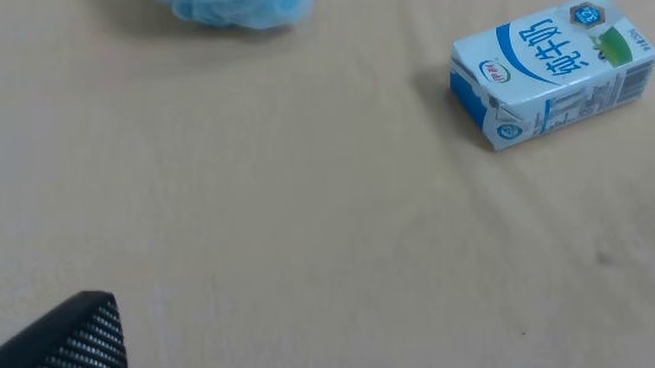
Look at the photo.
The carton at column 551, row 70 has a width of 7.2 cm.
The longest measurement of the carton at column 551, row 70 is around 11.4 cm.
